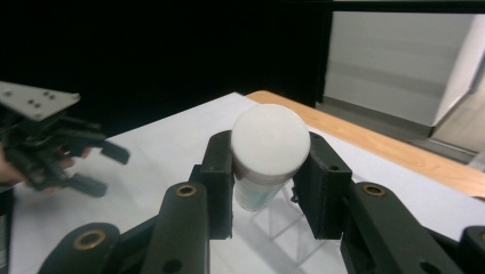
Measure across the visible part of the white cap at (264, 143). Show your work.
True size ≈ 2.6 cm
Endpoints: (231, 143), (309, 143)
Size in the image = 309 - 231 = 78 px
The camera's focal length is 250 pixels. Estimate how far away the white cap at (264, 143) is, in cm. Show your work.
Distance = focal length × true size / size in the image = 250 × 2.6 / 78 = 8.3 cm
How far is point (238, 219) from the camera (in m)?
0.328
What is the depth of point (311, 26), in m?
1.305
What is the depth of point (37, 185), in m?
0.269
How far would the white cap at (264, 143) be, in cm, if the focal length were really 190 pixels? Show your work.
Distance = focal length × true size / size in the image = 190 × 2.6 / 78 = 6.3 cm
